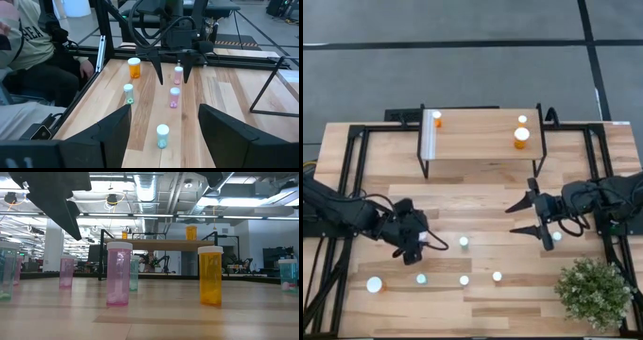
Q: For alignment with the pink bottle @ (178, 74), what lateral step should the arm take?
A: 7.9 cm right.
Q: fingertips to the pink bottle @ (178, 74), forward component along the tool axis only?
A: 40.0 cm.
